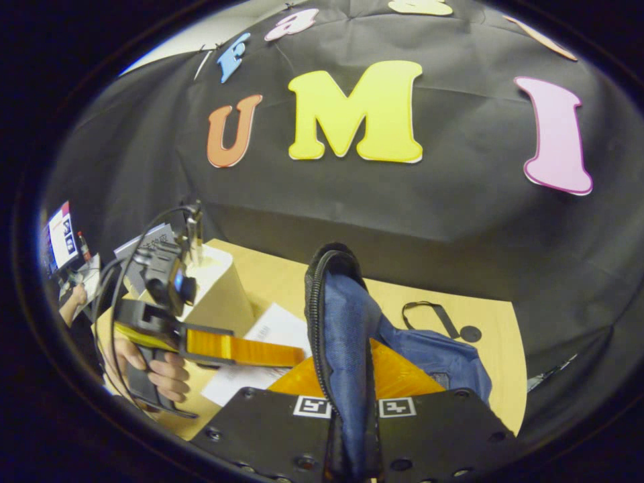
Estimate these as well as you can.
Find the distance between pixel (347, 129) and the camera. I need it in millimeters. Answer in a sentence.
That's 447 mm.
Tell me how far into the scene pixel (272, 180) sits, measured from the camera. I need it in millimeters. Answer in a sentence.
I'd estimate 612 mm.
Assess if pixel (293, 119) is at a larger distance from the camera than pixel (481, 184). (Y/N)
Y
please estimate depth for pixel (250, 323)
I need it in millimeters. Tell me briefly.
448 mm or so.
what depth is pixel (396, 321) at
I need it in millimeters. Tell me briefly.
About 438 mm.
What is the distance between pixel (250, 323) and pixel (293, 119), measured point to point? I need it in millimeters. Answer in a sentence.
It comes to 600 mm.
